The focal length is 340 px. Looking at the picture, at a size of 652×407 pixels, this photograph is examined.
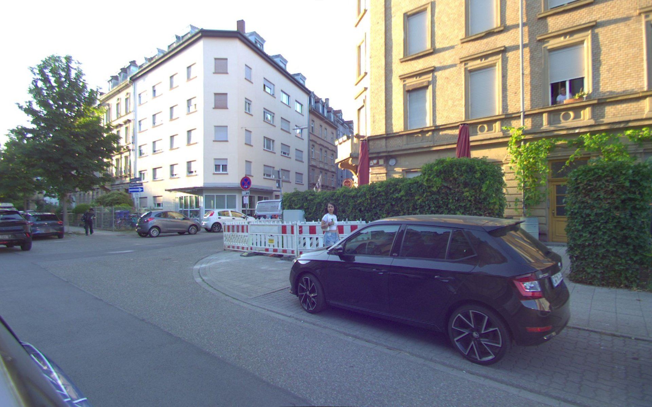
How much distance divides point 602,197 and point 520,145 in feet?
25.1

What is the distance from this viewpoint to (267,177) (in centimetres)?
3448

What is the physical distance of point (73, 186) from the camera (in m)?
20.6

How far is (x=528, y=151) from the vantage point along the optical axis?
13013 mm

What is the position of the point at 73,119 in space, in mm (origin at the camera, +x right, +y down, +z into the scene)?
(-14878, -4813, 20345)

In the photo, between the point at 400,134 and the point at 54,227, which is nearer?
the point at 400,134

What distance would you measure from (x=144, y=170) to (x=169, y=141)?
20.6ft

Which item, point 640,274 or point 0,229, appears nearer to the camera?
point 640,274

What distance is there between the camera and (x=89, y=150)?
22.0 meters

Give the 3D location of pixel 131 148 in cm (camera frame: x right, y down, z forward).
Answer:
(-2190, -608, 3925)

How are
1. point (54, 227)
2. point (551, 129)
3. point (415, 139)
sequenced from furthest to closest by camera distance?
point (54, 227), point (415, 139), point (551, 129)

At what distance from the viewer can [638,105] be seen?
437 inches

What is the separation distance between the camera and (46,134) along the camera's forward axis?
1878 cm

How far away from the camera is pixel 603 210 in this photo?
6245mm

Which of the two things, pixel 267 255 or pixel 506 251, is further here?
pixel 267 255

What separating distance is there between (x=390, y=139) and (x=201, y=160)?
60.6ft

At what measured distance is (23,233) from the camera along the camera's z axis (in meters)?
11.5

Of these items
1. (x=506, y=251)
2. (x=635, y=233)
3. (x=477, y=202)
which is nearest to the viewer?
(x=506, y=251)

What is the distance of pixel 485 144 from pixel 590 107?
356cm

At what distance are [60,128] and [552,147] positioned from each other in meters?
24.6

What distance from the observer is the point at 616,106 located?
1147 centimetres

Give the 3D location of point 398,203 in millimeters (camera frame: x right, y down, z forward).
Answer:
(2067, 24, 8993)

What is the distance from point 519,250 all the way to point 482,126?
40.6ft
